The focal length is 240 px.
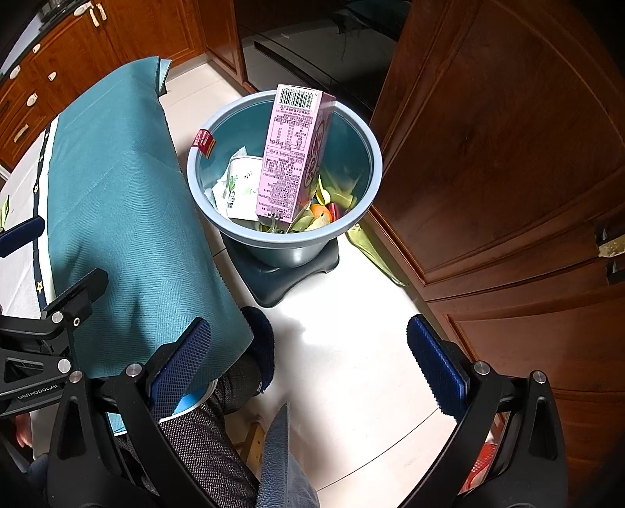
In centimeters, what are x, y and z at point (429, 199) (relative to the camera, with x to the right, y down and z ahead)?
(20.9, -9.1, 37.3)

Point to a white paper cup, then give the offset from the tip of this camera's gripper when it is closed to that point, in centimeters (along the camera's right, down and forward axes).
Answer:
[242, 188], offset (-8.5, -11.7, 16.0)

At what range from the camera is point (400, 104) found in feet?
0.950

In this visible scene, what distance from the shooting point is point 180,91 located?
0.862 metres

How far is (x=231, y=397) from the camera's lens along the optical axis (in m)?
0.271

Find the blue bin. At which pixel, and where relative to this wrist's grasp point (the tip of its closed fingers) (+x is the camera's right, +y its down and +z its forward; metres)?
(197, 184), offset (-0.125, -0.112, 0.111)

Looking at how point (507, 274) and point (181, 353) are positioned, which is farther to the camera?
point (507, 274)

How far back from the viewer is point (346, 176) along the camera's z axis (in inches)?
14.68

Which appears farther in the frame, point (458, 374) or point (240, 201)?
point (240, 201)

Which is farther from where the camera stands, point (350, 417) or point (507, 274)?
point (350, 417)

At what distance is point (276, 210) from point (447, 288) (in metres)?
0.411

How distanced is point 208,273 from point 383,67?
0.363 meters

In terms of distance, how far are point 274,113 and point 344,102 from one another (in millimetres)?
267

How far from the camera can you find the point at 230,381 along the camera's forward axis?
0.283 metres

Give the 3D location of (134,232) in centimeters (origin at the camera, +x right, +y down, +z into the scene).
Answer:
(-15.2, -1.7, 16.8)

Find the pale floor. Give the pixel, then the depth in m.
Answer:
[352, 352], 0.608 m

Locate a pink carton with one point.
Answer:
[291,156]

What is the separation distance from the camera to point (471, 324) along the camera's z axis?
0.436 metres

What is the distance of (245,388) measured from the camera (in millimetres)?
337

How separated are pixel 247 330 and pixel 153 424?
209 mm

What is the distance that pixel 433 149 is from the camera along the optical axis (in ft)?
0.982
